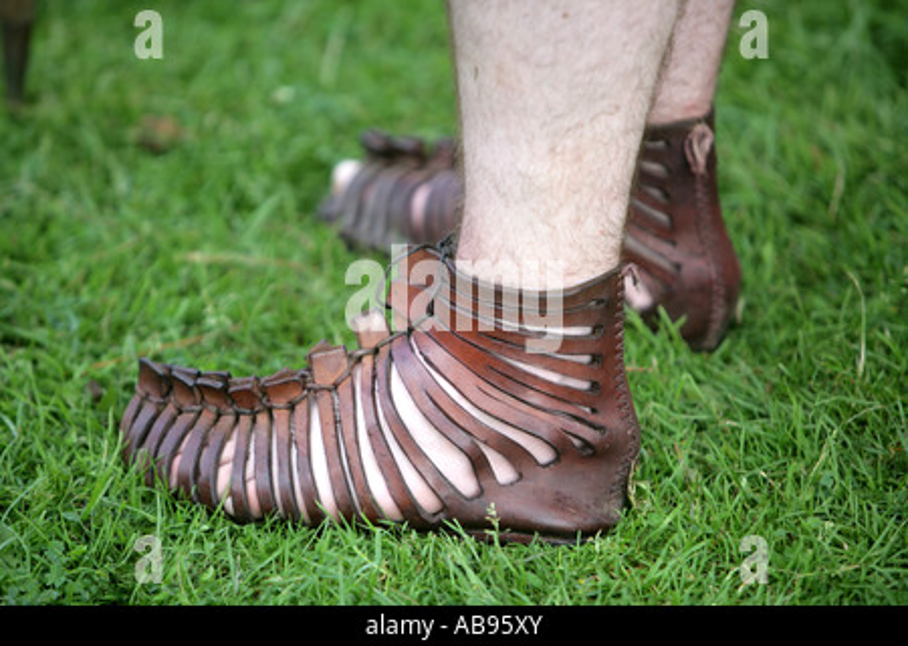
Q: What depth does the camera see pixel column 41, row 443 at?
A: around 82.7 centimetres
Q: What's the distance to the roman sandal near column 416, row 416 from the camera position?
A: around 75.2 centimetres
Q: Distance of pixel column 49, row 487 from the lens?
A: around 79.2 centimetres
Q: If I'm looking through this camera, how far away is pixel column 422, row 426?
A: around 75.2 centimetres
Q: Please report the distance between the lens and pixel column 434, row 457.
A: around 75.3 centimetres
